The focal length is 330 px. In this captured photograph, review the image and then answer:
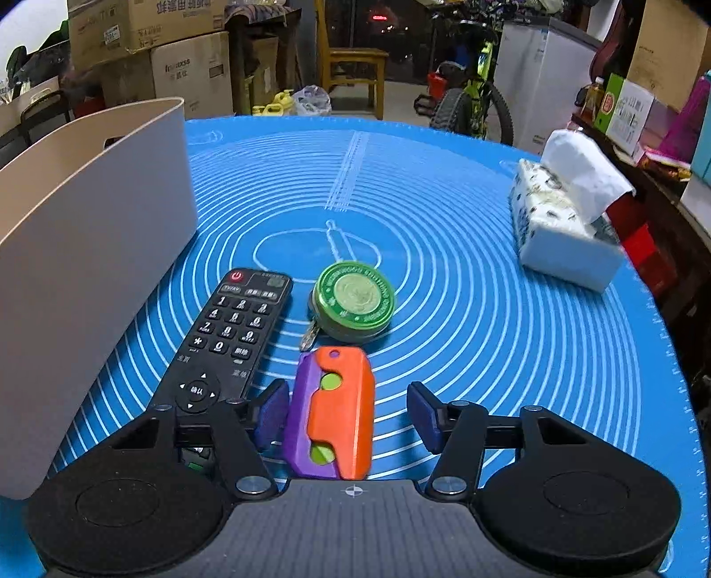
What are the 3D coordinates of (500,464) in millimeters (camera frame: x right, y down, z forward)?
(77, 79, 149)

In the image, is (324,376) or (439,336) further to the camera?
(439,336)

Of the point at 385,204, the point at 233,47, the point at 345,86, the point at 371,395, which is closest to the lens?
the point at 371,395

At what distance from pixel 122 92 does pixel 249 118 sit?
0.603 m

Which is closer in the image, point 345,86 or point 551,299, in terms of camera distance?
point 551,299

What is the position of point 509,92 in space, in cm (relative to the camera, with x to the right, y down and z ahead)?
(72.9, -102.4, 117.0)

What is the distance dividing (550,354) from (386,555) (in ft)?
0.665

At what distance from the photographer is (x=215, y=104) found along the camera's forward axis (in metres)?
0.893

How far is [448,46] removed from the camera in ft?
6.846

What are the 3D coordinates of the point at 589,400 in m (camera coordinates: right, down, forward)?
(0.156, 0.058, 0.173)

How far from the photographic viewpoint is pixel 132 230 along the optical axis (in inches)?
6.46

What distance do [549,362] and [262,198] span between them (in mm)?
279

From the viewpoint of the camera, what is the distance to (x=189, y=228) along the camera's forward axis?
0.767ft

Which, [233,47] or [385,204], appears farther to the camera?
[233,47]

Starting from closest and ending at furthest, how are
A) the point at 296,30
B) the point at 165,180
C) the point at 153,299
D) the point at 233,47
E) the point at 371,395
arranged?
the point at 371,395
the point at 165,180
the point at 153,299
the point at 233,47
the point at 296,30

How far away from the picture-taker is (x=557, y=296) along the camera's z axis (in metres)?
0.232

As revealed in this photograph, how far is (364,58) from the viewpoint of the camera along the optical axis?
1.448m

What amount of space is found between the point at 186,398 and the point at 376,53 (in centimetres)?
196.6

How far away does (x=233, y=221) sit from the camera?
0.272m

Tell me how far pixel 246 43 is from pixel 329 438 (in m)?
1.394

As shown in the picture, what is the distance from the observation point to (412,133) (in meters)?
0.433

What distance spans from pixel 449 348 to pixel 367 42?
309.9 centimetres

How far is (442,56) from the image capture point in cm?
217.8
